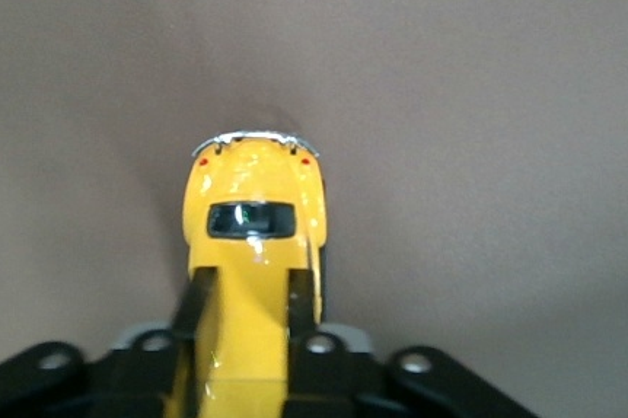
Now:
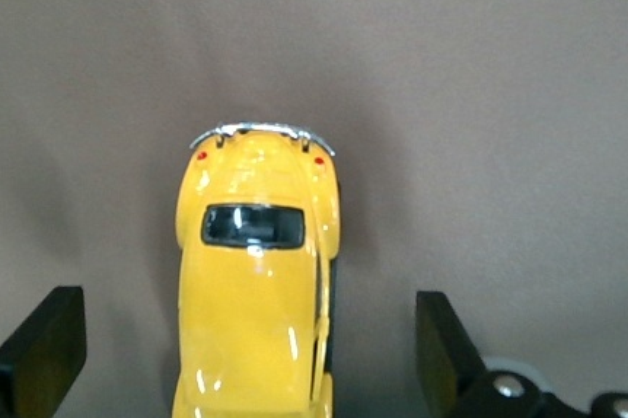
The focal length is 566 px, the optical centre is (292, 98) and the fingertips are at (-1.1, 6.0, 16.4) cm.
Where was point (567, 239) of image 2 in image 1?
[525, 242]
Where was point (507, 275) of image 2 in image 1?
[472, 274]
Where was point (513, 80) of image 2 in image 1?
[478, 102]
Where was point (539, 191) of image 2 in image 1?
[500, 199]
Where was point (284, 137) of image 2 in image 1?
[274, 142]
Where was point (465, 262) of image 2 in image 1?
[435, 261]
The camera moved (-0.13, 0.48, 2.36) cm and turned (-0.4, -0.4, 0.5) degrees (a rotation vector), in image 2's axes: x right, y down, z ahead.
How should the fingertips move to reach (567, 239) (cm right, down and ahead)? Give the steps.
In image 1: (525, 242)
Lens distortion: small
With the camera's turn undone = (525, 242) rotated by (0.4, 0.4, -0.5) degrees = (530, 236)
Disparity in x = 530 − 567 = -37 px
Pixels from centre = 530 − 292 = 238 px
Depth = (focal length × move right − pixels from centre × move ahead) / disparity = (566 × (-0.13) − 238 × 2.36) / (-37) = (-73.58 − 561.68) / (-37) = -635.26 / (-37) = 17.2 cm
Right of the camera = (x − centre x) × depth / focal length = (567 − 292) × 17.2 / 566 = 8.4 cm
Down from the camera = (y − centre y) × depth / focal length = (239 − 98) × 17.2 / 566 = 4.3 cm
Offset = (right, down, depth) − fingertips = (8.4, 4.3, 17.2) − (-1.1, 6.0, 16.4) = (9.5, -1.7, 0.8) cm
Would closing now pinch that exact spot? no
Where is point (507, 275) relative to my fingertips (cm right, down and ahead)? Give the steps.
In image 1: (472, 274)
Lens distortion: small
With the camera's turn undone = (472, 274) rotated by (0.4, 0.4, -0.5) degrees = (477, 268)
Disparity in x = 477 − 507 = -30 px
Pixels from centre = 477 − 292 = 185 px
Depth = (focal length × move right − pixels from centre × move ahead) / disparity = (566 × (-0.13) − 185 × 2.36) / (-30) = (-73.58 − 436.6) / (-30) = -510.18 / (-30) = 17.0 cm
Right of the camera = (x − centre x) × depth / focal length = (507 − 292) × 17.0 / 566 = 6.5 cm
Down from the camera = (y − centre y) × depth / focal length = (275 − 98) × 17.0 / 566 = 5.3 cm
Offset = (right, down, depth) − fingertips = (6.5, 5.3, 17.0) − (-1.1, 6.0, 16.4) = (7.6, -0.7, 0.6) cm
Would closing now pinch that exact spot? no
